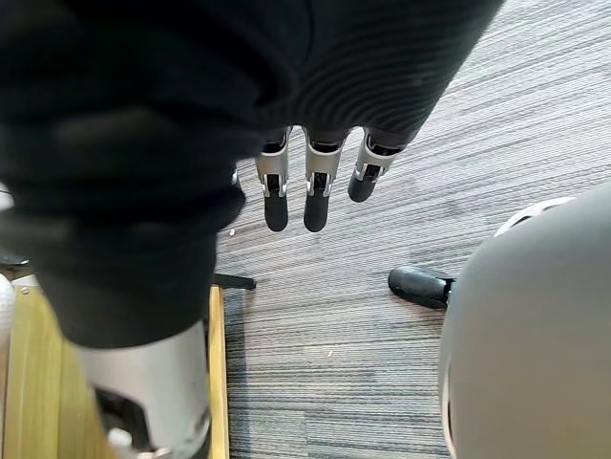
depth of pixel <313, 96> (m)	0.058
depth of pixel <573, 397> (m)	0.088
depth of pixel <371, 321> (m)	0.556
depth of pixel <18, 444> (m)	0.279
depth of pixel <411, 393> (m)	0.506
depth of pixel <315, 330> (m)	0.604
